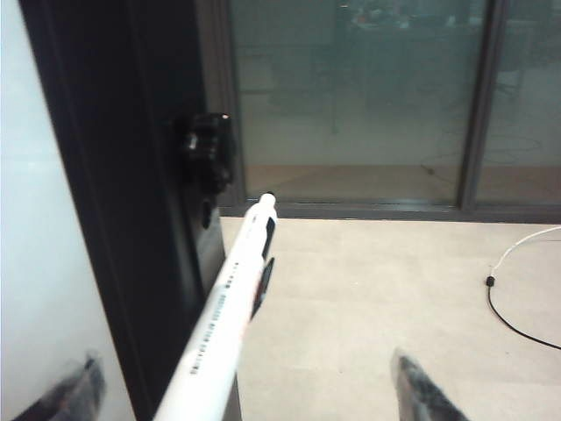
Operator: teleop check: sideways distance from claw to the pen at (229,307) in inches? Use signs: + is left.
Robot: 0.3
Operator: how much further does the gripper need to advance to be level with the pen at (229,307)
Answer in inches.
Robot: 0.9
